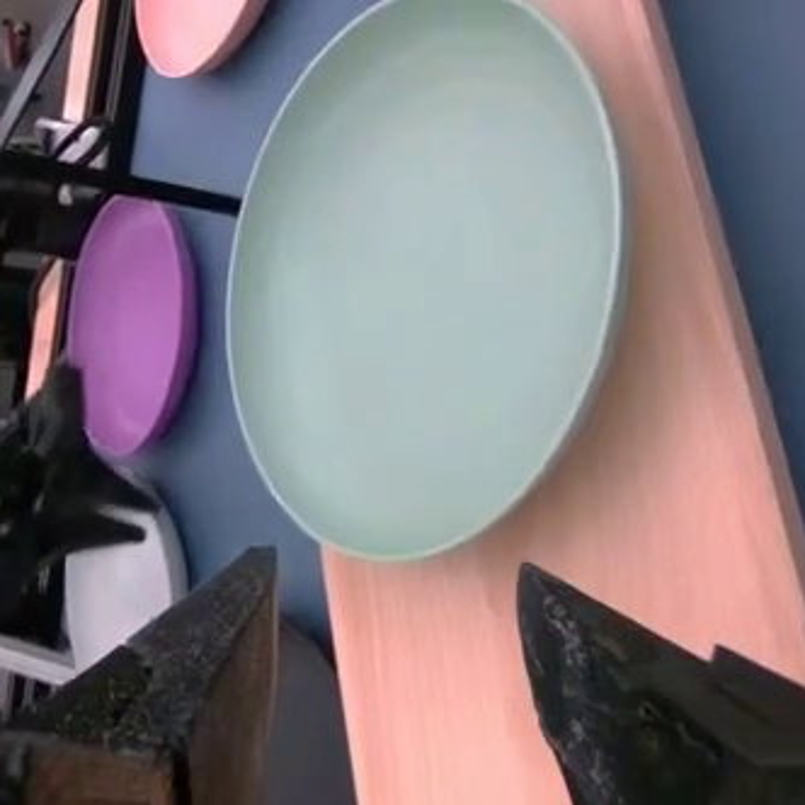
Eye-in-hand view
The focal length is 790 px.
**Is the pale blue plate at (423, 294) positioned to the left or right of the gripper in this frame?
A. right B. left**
A. right

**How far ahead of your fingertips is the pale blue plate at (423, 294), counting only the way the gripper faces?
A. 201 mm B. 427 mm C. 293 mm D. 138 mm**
A. 201 mm

